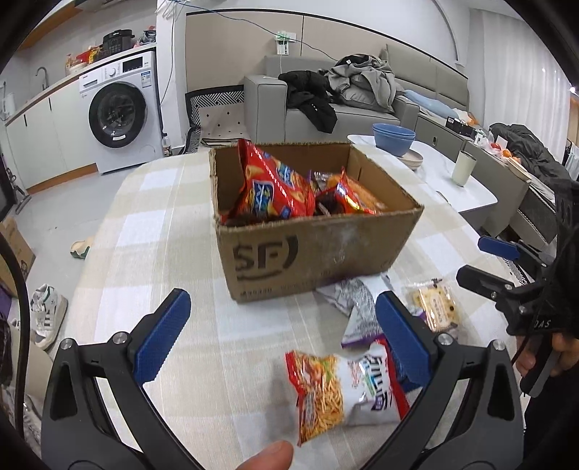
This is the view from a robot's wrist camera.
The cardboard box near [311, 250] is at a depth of 0.2 metres.
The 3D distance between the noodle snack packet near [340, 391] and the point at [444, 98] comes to 4.6 metres.
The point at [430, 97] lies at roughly 2.6 metres from the camera.
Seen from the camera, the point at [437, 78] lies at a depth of 2.5 metres.
